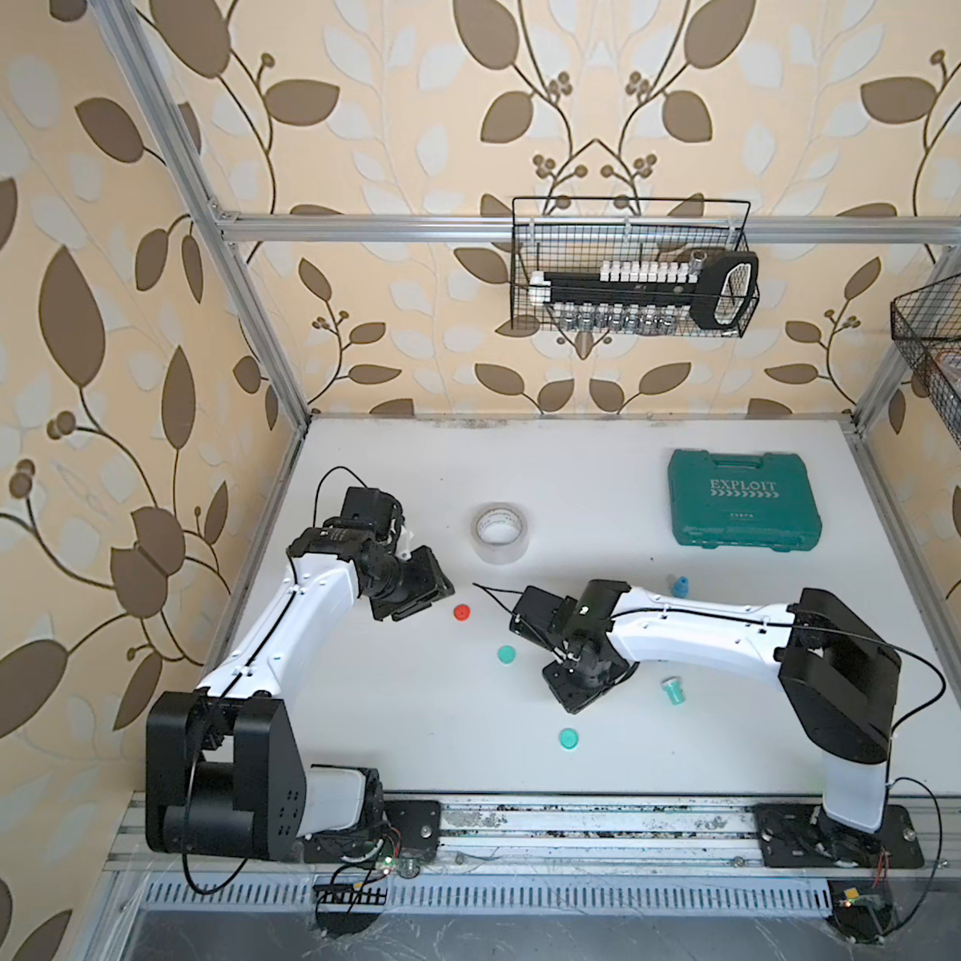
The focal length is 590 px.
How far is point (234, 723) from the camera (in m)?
0.450
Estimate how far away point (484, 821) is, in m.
0.766
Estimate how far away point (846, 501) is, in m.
1.091
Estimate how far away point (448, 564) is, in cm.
106.7
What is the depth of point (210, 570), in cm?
96.5
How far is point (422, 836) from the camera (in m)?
0.750
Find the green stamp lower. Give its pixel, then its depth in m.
(673, 686), 0.868 m
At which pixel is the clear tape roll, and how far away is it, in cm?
(500, 532), 104.3 cm
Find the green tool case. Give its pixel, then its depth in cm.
(715, 500), 104.3 cm
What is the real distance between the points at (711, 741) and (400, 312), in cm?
86.9
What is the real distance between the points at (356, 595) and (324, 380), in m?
0.723
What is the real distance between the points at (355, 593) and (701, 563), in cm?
62.1
